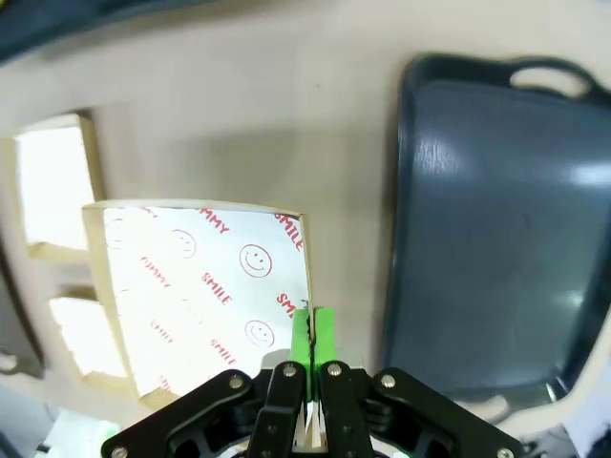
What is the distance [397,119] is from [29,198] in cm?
40.3

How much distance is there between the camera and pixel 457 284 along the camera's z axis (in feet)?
1.02

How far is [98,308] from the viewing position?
344 millimetres

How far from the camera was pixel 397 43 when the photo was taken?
0.24m

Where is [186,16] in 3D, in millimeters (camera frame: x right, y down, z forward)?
(-101, -186, 238)

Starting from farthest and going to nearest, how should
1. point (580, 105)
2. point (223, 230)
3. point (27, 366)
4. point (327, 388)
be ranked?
point (27, 366), point (580, 105), point (223, 230), point (327, 388)

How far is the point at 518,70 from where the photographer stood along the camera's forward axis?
215mm

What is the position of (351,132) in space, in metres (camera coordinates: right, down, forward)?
(0.036, -0.085, 0.270)

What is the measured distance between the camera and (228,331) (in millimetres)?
172

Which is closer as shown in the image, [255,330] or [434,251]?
[255,330]

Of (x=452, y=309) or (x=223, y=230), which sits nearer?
(x=223, y=230)

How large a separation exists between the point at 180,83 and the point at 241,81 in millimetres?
53

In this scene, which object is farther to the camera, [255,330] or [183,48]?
[183,48]

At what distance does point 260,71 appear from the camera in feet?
0.84

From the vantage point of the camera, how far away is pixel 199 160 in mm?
286

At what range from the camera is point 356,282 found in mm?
321

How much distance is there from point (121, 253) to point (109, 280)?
0.071ft

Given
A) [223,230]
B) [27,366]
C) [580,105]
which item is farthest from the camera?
[27,366]

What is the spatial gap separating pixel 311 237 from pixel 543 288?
0.836ft

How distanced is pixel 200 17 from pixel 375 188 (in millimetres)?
210

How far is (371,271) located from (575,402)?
438 mm

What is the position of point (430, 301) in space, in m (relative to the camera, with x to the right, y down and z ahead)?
(0.120, 0.062, 0.318)

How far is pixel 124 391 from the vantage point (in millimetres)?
401
